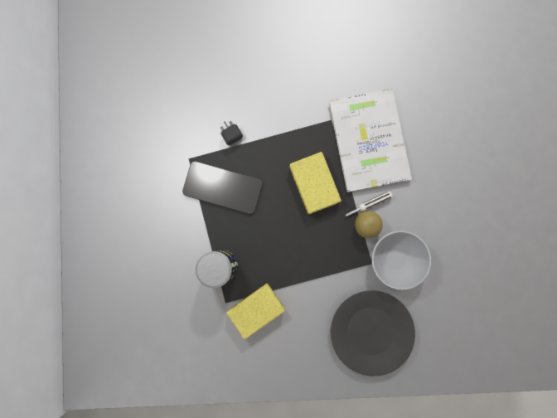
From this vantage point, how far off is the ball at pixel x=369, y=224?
~86.6cm
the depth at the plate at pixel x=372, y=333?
~90.2cm
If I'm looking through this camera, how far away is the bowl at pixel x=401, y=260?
~91.3cm
